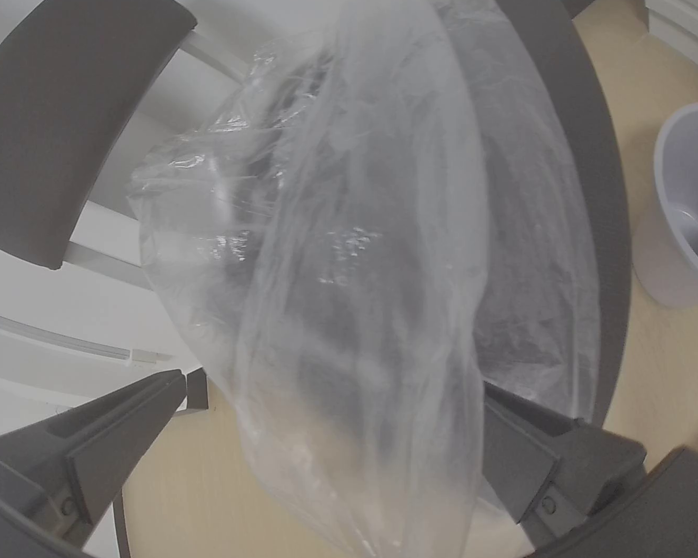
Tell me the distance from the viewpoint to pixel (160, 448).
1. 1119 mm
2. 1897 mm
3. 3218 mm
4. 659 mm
1
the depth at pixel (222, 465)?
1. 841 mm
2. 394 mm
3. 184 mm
1
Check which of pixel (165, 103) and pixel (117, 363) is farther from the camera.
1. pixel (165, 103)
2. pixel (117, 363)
2
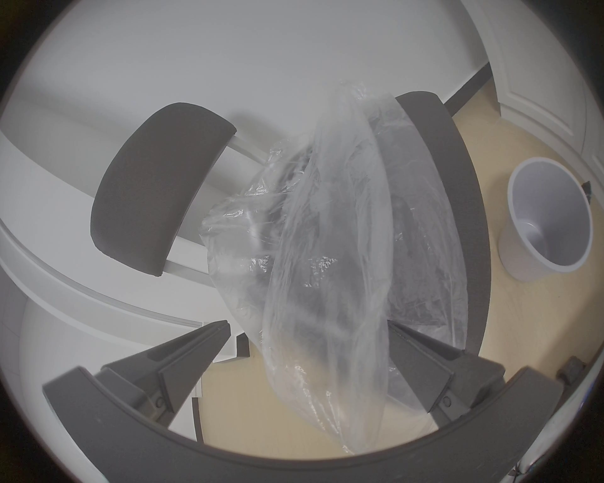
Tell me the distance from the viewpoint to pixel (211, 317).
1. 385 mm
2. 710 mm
2
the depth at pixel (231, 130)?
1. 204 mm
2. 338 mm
2
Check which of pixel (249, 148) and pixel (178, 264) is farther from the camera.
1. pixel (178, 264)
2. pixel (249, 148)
2
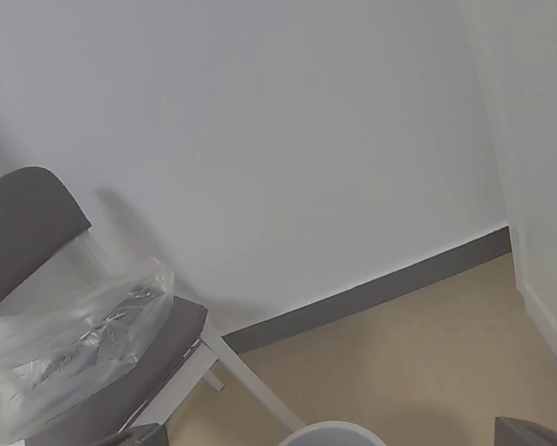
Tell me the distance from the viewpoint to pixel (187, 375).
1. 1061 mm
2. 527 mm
2
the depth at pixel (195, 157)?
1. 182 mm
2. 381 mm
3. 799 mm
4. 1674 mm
3
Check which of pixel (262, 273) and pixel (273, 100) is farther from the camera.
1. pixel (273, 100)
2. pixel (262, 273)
2
